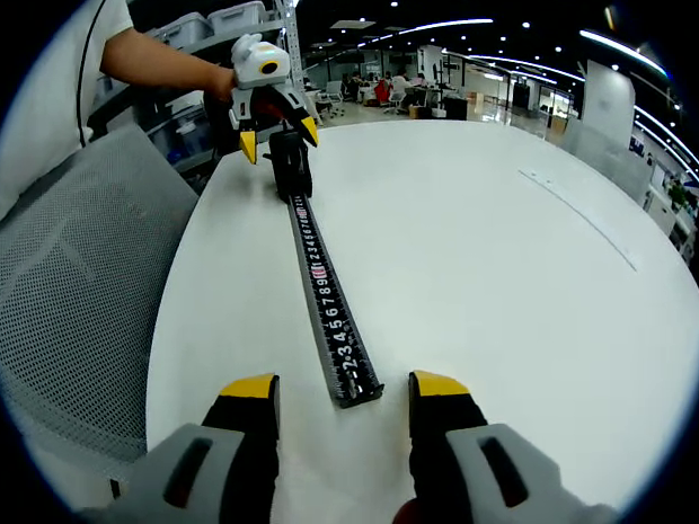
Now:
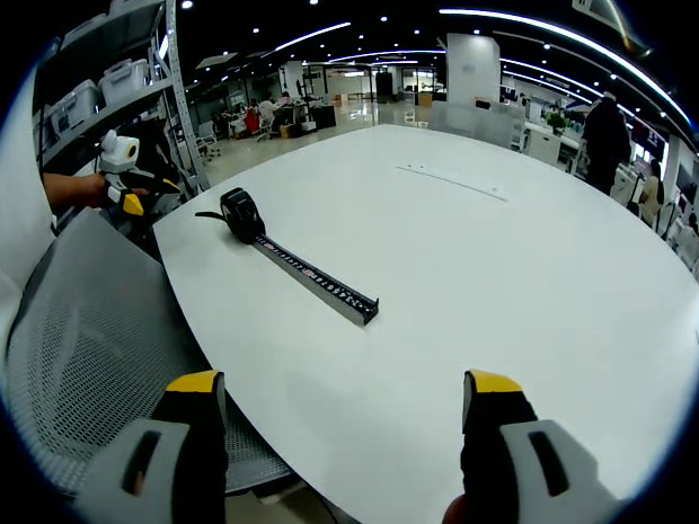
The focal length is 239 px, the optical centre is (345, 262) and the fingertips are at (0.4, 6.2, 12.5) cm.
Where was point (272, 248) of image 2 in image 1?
[303, 216]
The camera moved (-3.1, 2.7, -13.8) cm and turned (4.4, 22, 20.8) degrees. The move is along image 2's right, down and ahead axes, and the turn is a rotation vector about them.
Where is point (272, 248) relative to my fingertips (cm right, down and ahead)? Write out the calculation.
In image 1: (303, 216)
Lens distortion: small
Corrected for the turn = (303, 216) rotated by (-4.4, -22, -20.8) degrees = (186, 268)
Shift in x = 186 − 272 = -86 px
Pixels from centre = 186 − 345 = -159 px
Depth = (focal length × move right − pixels from centre × move ahead) ÷ shift = (239 × (-3.1) − (-159) × (-13.8)) ÷ (-86) = (-740.9 − 2194.2) ÷ (-86) = -2935.1 ÷ (-86) = 34.1 cm
Right of the camera ≈ -10.9 cm
Down from the camera ≈ -2.1 cm
From the fingertips = (right, down, depth) − fingertips = (-10.9, -2.1, 34.1) − (0.4, 6.2, 12.5) = (-11.3, -8.3, 21.6) cm
Between the fingers? no
